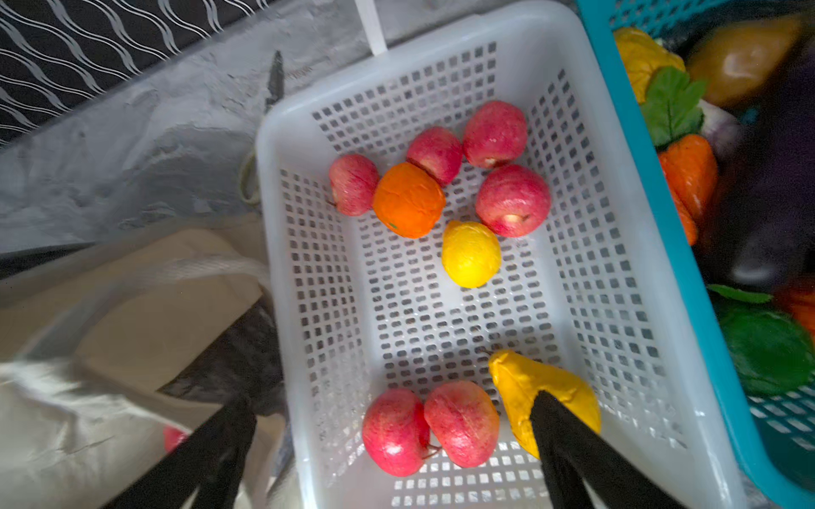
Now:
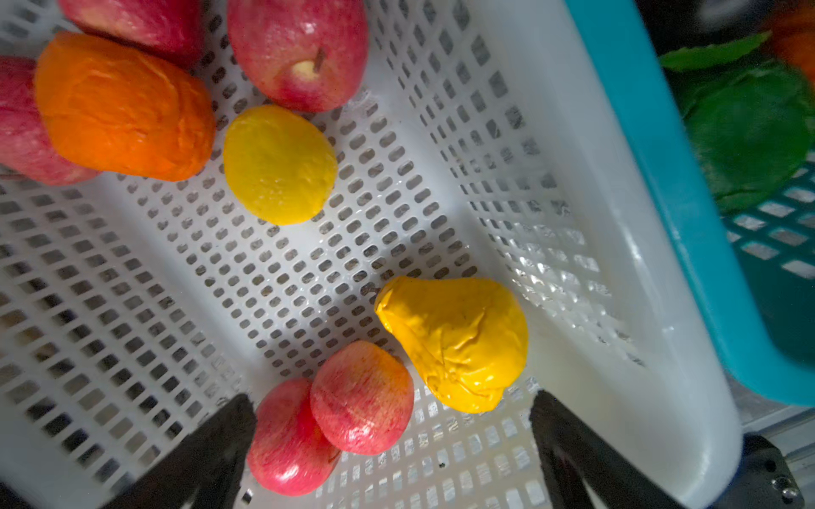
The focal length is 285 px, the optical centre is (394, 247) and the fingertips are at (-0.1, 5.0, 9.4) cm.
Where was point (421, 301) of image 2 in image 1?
[529, 367]
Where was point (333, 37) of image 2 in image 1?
[537, 212]
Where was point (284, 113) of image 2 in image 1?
[490, 231]
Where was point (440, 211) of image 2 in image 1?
[548, 319]
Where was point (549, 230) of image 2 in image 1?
[636, 349]
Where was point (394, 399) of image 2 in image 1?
[492, 427]
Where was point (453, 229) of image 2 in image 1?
[553, 335]
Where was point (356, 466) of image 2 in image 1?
[435, 474]
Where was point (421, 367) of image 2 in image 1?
[519, 411]
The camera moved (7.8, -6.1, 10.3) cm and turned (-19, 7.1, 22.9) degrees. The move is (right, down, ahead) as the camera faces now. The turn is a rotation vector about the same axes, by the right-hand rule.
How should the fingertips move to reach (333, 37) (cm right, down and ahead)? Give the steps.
Same point in image 1: (537, 212)
Lens distortion: small
Corrected for the turn = (537, 212) rotated by (19, -7.1, -22.9) degrees = (465, 62)
Shift in x = 465 - 333 = 132 px
Pixels from centre = 465 - 394 = 71 px
Depth = (focal length * move right - pixels from centre * move ahead) / shift = (285 * 7.8 - 71 * 10.3) / 132 = (2223 - 731.3) / 132 = 1491.7 / 132 = 11.3 cm
Right of the camera ~ -2.4 cm
Down from the camera ~ -7.8 cm
Offset = (right, down, depth) - fingertips = (-2.4, -7.8, 11.3) - (-0.1, 5.0, 9.4) = (-2.3, -12.8, 1.9) cm
Between the fingers? no
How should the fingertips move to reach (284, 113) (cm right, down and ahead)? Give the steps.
Same point in image 1: (490, 231)
Lens distortion: small
Corrected for the turn = (490, 231) rotated by (19, -7.1, -22.9) degrees = (426, 102)
Shift in x = 426 - 284 = 142 px
Pixels from centre = 426 - 394 = 32 px
Depth = (focal length * move right - pixels from centre * move ahead) / shift = (285 * 7.8 - 32 * 10.3) / 142 = (2223 - 329.6) / 142 = 1893.4 / 142 = 13.3 cm
Right of the camera ~ -5.2 cm
Down from the camera ~ -5.9 cm
Offset = (right, down, depth) - fingertips = (-5.2, -5.9, 13.3) - (-0.1, 5.0, 9.4) = (-5.1, -10.9, 3.9) cm
Between the fingers? no
